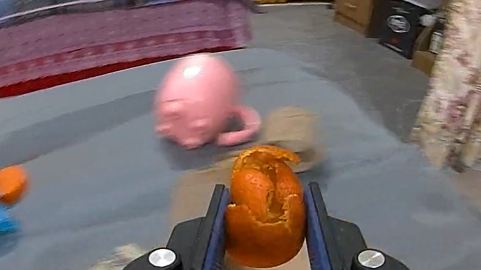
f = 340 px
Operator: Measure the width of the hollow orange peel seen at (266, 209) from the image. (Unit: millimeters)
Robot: about 26 millimetres
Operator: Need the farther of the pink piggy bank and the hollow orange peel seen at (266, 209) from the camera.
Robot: the pink piggy bank
